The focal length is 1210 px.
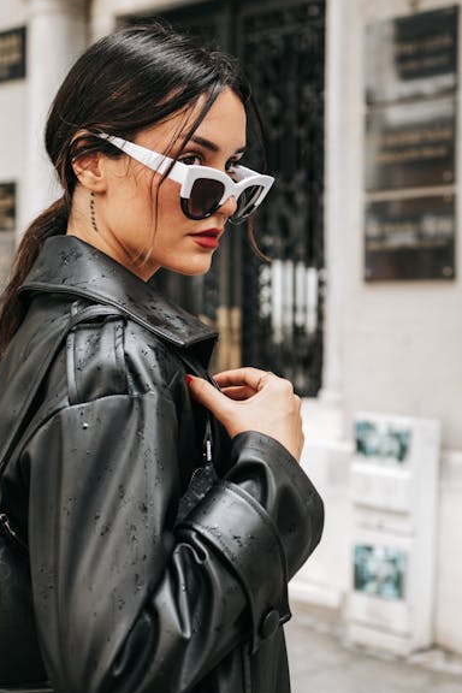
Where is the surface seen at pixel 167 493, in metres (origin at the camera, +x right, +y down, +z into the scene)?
(-0.08, 0.18, 1.51)

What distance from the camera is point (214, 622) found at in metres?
1.49

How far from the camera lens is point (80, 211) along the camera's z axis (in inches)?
70.2

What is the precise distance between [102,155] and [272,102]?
6533 mm

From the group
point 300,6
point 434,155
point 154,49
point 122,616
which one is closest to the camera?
point 122,616

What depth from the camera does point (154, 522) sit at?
1.48 m

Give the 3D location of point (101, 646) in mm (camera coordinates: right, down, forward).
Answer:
(-154, 357, 1435)

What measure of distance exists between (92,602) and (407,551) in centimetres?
494

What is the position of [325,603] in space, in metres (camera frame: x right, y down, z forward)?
(0.54, 1.48, 6.97)

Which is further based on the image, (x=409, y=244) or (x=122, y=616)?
(x=409, y=244)

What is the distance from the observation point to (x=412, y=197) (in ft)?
21.6

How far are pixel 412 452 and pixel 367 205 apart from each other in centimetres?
146

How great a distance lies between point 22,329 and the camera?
1.73m

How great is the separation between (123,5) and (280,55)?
5.53 ft

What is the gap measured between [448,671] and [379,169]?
2703 millimetres

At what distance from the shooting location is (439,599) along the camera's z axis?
6332 mm

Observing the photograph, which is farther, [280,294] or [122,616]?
[280,294]

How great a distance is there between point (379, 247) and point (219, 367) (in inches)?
83.5

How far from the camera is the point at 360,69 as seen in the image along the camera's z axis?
6815 millimetres

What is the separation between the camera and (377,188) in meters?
6.74

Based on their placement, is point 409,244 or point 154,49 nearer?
point 154,49

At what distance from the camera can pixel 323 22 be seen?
7818 mm

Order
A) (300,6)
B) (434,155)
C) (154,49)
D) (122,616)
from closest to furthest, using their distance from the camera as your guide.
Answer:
1. (122,616)
2. (154,49)
3. (434,155)
4. (300,6)
